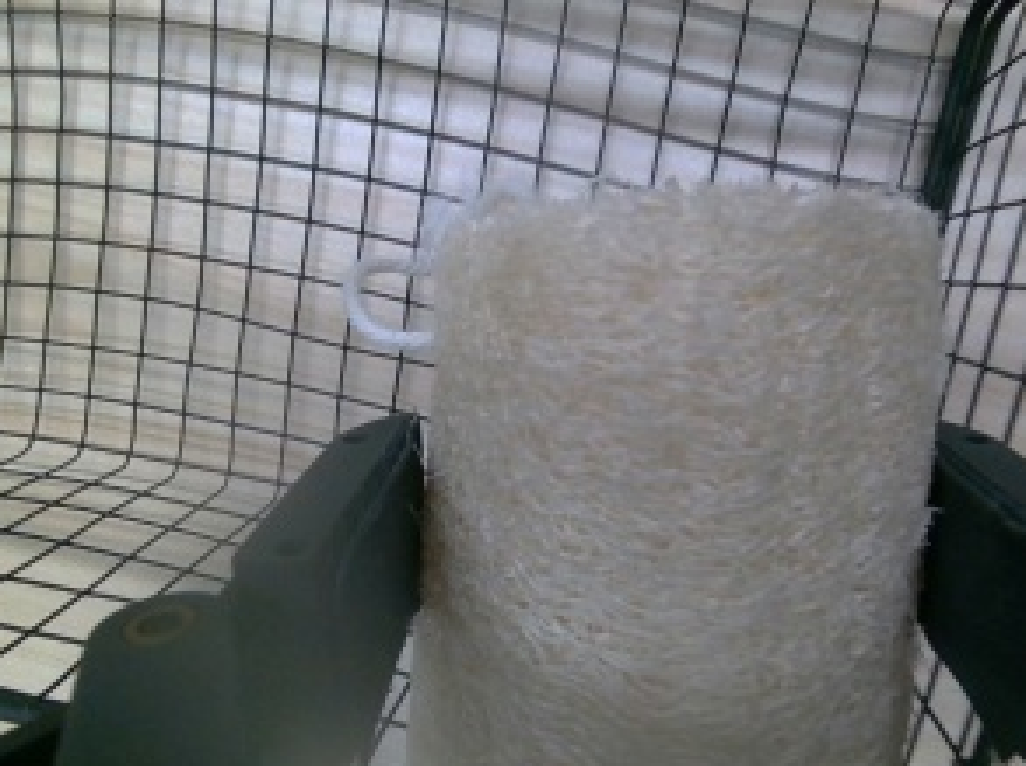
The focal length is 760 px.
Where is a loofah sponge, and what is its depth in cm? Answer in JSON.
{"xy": [688, 386], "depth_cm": 6.8}
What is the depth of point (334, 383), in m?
0.18
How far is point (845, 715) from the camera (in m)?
0.08
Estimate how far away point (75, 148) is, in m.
0.18
